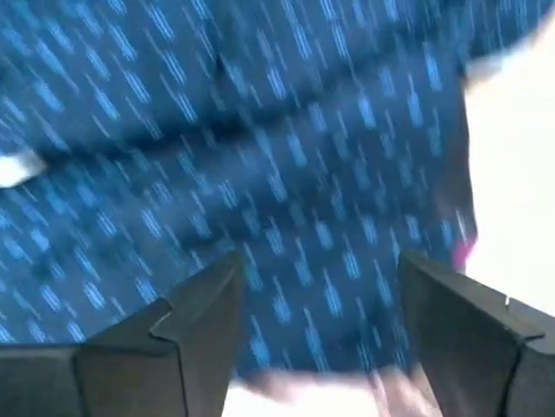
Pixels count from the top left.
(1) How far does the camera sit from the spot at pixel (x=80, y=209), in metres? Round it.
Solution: The spot at pixel (x=80, y=209) sits about 0.15 metres away.
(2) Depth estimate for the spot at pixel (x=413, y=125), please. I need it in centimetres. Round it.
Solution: Depth: 14 centimetres.
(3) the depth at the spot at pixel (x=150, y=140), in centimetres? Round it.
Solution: It's roughly 15 centimetres from the lens.
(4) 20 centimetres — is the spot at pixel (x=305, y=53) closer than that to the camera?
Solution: yes
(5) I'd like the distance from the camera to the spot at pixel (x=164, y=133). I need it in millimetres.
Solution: Depth: 143 millimetres.
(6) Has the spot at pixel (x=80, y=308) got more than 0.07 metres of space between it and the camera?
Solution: yes
